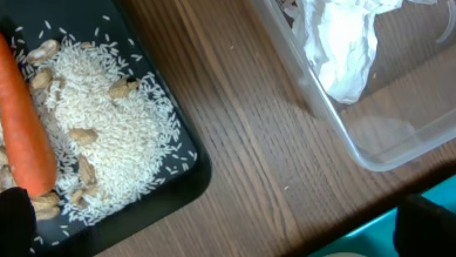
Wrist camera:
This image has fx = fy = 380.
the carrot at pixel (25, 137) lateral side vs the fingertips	left
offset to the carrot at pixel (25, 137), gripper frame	0.140 m to the left, 0.092 m down, 0.159 m forward
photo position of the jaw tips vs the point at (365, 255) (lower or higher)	higher
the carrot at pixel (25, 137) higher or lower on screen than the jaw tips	higher
